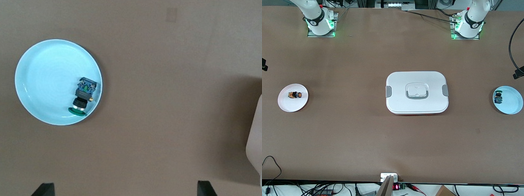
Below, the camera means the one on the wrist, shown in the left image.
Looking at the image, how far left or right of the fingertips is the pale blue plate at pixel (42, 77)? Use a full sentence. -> The left-right offset of the pale blue plate at pixel (42, 77) with respect to the end effector is 0.208 metres left.
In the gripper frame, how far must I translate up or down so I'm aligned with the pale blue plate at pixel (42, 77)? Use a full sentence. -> To bring the jaws onto the pale blue plate at pixel (42, 77) vertically in the wrist view, the gripper should travel 0.069 metres up.
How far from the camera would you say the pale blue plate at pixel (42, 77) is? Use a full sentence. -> The pale blue plate at pixel (42, 77) sits 0.517 metres from the camera.
